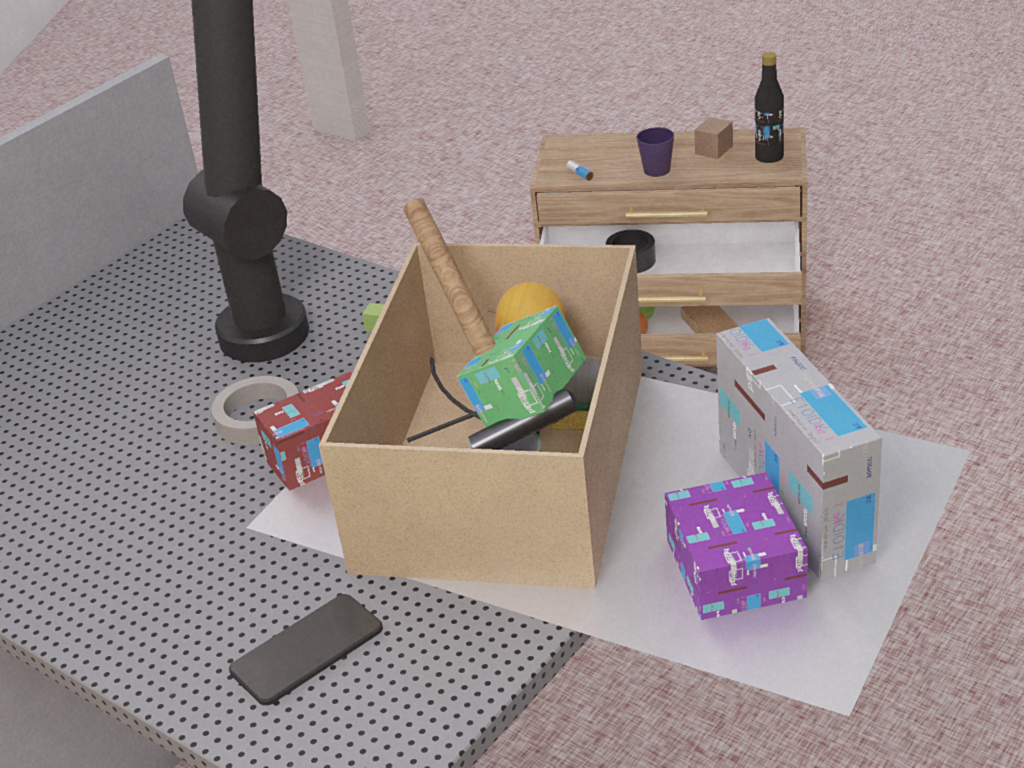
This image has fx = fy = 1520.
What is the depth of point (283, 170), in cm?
434.9
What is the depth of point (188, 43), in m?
5.188
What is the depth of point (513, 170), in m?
4.208
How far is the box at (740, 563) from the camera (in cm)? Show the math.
Physical span: about 13.4 cm
Opposite edges: (723, 481), (751, 609)
Span in the image = sqrt((751 - 723)^2 + (609 - 481)^2) = 131 px
Depth = focal length * physical span / span in the image = 1520 * 13.4 / 131 = 155.5 cm
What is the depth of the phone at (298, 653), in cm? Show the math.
Physical span: about 14.4 cm
Opposite edges: (244, 688), (367, 610)
Span in the image = sqrt((367 - 244)^2 + (688 - 610)^2) = 146 px
Depth = focal length * physical span / span in the image = 1520 * 14.4 / 146 = 149.9 cm
